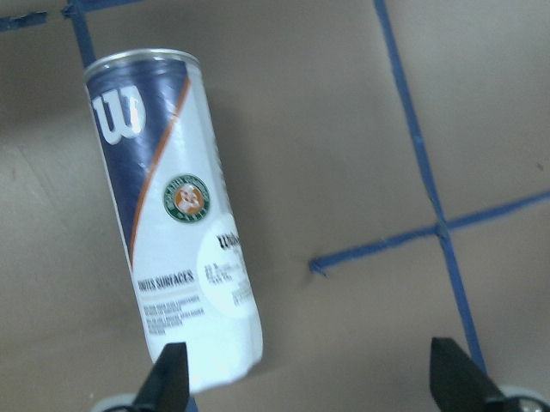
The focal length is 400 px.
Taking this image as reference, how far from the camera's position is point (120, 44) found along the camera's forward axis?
1.003ft

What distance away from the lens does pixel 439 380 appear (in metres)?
0.138

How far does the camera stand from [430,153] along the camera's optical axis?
0.338 m

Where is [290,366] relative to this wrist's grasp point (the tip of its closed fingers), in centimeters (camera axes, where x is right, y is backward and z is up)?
(-0.2, -15.5, -6.9)

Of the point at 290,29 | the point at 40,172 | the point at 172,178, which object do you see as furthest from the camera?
the point at 290,29

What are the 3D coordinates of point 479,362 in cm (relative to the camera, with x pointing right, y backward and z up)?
(17.0, -33.7, -13.6)

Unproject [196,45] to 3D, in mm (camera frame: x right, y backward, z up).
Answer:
(-66, -314, 125)

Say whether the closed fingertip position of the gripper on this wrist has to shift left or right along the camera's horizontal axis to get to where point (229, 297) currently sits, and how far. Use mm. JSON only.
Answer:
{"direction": "left", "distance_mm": 42}

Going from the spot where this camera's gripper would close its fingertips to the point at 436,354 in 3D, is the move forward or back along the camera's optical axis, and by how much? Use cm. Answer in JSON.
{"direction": "back", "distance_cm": 2.0}

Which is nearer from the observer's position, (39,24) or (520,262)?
(39,24)

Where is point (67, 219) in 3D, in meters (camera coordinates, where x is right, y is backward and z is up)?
(-0.158, -0.295, -0.012)

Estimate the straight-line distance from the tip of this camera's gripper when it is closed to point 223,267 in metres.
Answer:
0.099

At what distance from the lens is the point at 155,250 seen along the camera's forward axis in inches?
9.28

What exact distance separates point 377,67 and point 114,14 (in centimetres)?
21.4

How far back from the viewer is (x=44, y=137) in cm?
29.5

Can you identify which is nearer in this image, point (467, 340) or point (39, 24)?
point (39, 24)

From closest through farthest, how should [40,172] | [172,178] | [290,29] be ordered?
[172,178] < [40,172] < [290,29]

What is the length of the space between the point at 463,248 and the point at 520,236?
0.055m

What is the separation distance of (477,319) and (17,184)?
0.382m

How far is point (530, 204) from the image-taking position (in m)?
0.349

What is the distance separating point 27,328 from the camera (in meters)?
0.288

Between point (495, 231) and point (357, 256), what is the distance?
0.411 ft

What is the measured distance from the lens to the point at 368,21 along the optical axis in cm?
33.5

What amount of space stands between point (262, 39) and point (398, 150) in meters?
0.144

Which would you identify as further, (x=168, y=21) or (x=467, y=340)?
(x=467, y=340)

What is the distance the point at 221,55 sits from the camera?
31.6cm

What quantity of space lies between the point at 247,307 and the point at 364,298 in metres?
0.115
